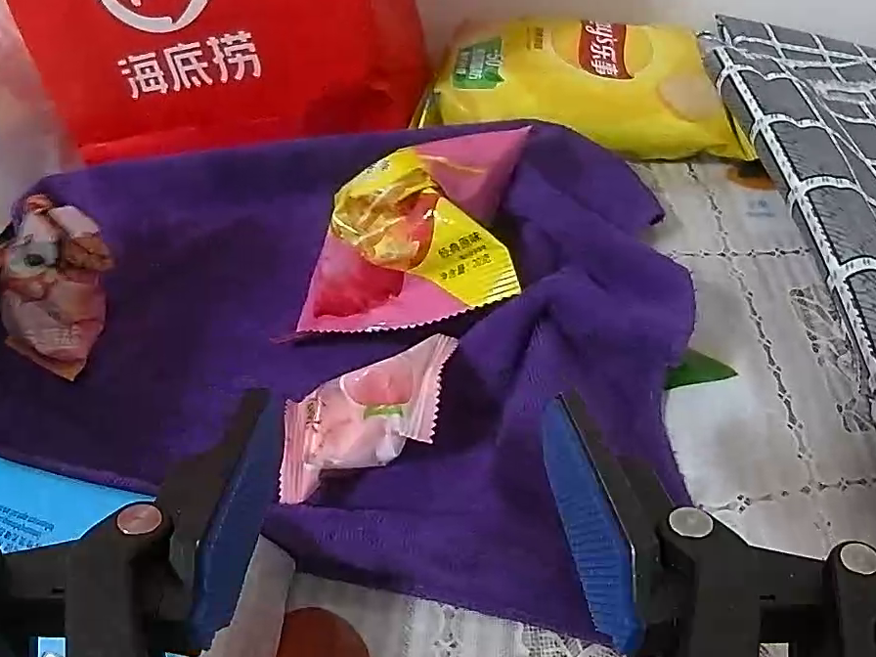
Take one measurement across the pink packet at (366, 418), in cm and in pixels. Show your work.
True size ≈ 3.0 cm
Endpoints: (347, 374), (387, 463)
Size in pixels = √((387 - 347)² + (463 - 374)²) = 98 px
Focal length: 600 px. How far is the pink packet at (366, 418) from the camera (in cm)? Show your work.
Depth = focal length · true size / size in pixels = 600 · 3.0 / 98 = 18.4 cm
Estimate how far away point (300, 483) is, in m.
0.177
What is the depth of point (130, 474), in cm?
21.3
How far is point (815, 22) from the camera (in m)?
0.342
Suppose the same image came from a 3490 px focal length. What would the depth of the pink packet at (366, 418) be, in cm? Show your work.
Depth = focal length · true size / size in pixels = 3490 · 3.0 / 98 = 106.8 cm
